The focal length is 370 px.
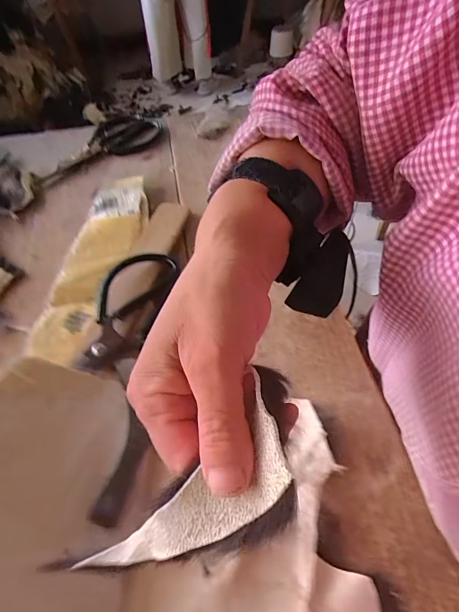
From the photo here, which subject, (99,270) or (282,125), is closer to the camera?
(282,125)

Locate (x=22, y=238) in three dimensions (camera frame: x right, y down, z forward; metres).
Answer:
(-0.272, -0.089, 0.479)

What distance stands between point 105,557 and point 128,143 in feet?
1.89

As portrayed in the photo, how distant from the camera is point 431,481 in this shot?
0.820 feet

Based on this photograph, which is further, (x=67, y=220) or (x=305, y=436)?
(x=67, y=220)

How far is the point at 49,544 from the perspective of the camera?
0.767 feet

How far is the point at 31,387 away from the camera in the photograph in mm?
287

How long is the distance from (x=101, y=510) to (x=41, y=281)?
27.4 cm

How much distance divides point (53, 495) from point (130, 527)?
58 mm

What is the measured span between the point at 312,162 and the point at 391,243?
7.4 cm

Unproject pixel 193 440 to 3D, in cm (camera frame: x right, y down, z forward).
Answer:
(-1.6, 6.2, 16.7)

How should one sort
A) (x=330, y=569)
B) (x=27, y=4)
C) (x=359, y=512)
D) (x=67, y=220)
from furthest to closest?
(x=27, y=4)
(x=67, y=220)
(x=359, y=512)
(x=330, y=569)

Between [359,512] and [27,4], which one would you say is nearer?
[359,512]

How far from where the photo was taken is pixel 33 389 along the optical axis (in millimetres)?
287

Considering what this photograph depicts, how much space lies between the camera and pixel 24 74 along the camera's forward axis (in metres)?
2.22

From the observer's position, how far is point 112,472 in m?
0.28

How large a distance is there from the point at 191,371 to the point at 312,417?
0.18 metres

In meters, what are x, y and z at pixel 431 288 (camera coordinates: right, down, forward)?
(0.124, -0.011, 0.224)

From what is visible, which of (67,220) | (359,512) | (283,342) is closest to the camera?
(359,512)

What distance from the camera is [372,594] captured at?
0.770 ft

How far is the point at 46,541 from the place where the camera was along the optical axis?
0.23 metres

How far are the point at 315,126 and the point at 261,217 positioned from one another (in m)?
0.07

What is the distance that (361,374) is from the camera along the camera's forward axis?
0.34 m
